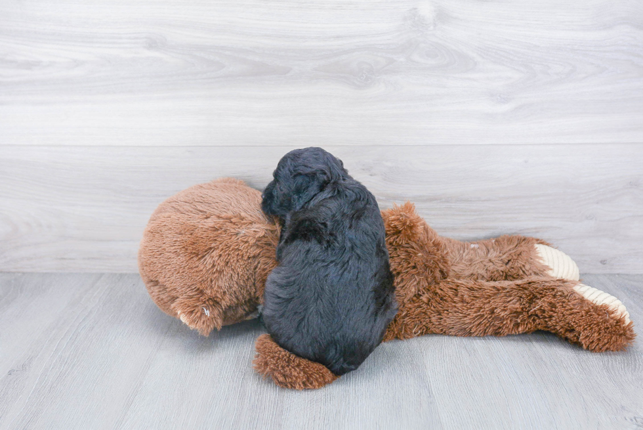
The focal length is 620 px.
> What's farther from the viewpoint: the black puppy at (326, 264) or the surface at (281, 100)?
surface at (281, 100)
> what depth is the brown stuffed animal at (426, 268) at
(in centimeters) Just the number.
74.6
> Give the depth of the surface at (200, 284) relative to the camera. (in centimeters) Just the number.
70.5
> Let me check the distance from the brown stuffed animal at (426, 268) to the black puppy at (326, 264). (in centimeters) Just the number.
15.7
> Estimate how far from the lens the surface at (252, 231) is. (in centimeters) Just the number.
71.3
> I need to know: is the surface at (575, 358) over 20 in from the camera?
Yes.
